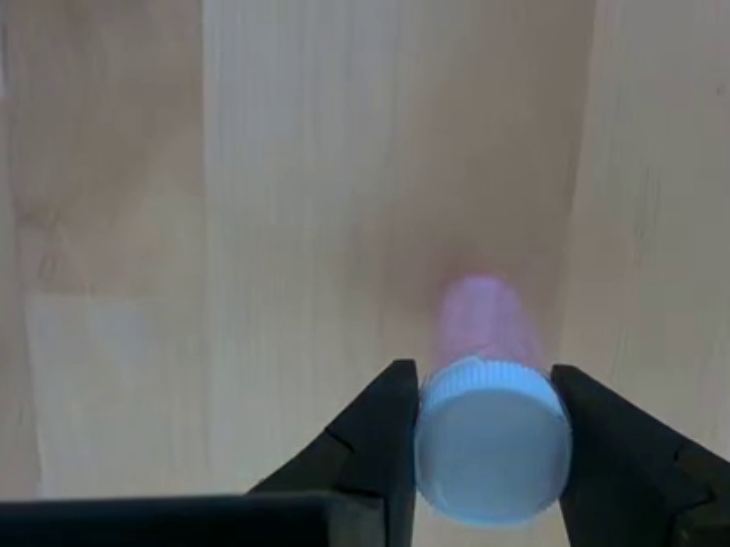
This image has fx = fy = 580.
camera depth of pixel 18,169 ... 6.2 inches
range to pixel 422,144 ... 5.7 inches
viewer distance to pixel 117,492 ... 6.8 inches
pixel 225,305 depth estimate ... 6.2 inches
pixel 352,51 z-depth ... 5.6 inches
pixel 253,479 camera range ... 6.6 inches
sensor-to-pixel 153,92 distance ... 5.9 inches
